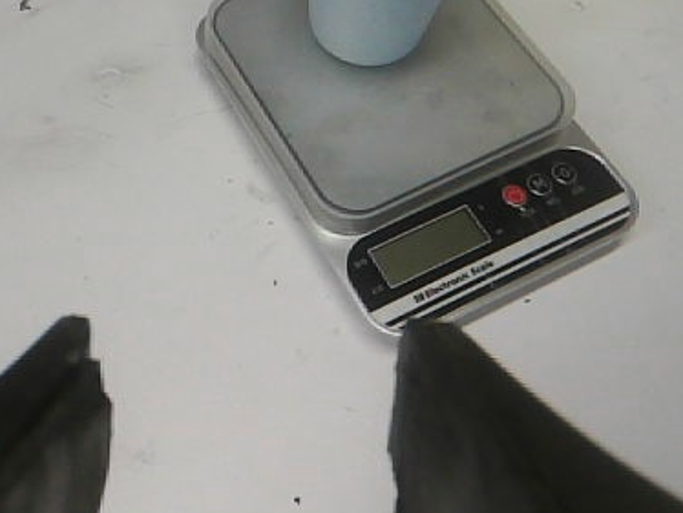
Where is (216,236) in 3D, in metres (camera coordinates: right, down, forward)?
(-0.059, -0.009, 0.424)

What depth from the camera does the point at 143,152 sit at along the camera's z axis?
440 millimetres

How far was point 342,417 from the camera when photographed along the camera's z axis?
392mm

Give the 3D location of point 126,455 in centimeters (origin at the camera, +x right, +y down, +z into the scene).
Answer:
(-8.9, 8.2, 37.4)

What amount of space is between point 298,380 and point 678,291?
7.24 inches

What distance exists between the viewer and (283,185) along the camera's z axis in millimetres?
425

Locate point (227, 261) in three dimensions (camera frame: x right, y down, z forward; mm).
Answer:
(-53, 3, 418)

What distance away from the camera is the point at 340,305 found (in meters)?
0.415

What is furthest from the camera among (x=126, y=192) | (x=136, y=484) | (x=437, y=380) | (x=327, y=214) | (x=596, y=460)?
(x=126, y=192)

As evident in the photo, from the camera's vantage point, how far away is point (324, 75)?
0.426 meters

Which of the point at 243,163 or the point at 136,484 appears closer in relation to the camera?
the point at 136,484

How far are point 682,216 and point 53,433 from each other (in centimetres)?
41.4

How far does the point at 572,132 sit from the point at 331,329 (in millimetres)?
156

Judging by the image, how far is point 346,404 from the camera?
1.296ft

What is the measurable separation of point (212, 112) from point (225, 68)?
3.3 cm

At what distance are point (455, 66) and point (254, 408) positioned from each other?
7.47 inches

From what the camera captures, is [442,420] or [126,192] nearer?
[442,420]

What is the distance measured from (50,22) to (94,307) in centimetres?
17.3

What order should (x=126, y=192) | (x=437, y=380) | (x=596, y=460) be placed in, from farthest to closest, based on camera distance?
(x=126, y=192) → (x=437, y=380) → (x=596, y=460)

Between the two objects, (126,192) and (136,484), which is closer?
(136,484)

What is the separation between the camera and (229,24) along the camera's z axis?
17.13 inches

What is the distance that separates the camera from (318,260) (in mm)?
424

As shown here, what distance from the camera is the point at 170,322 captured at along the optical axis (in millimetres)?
402
